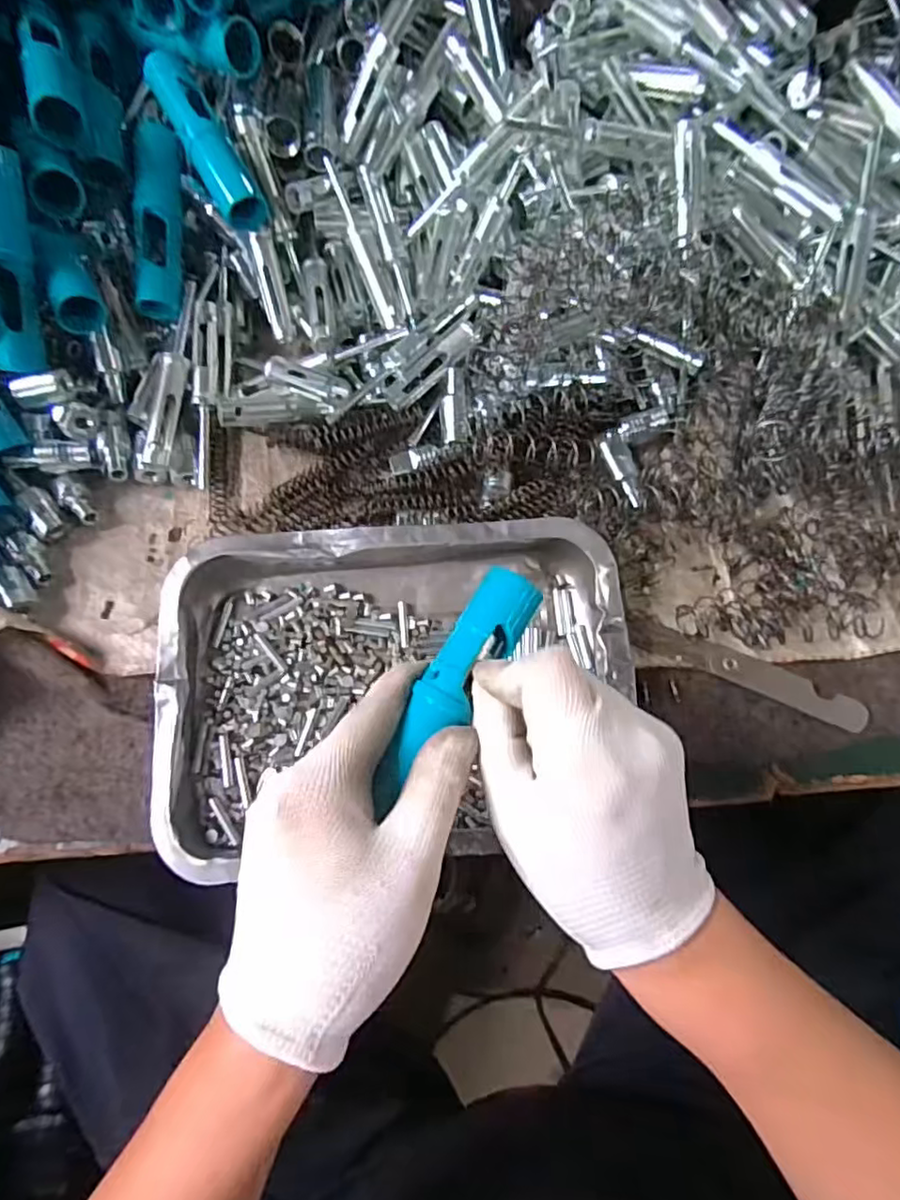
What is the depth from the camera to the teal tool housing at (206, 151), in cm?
42.2
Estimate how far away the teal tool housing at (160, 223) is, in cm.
42.4
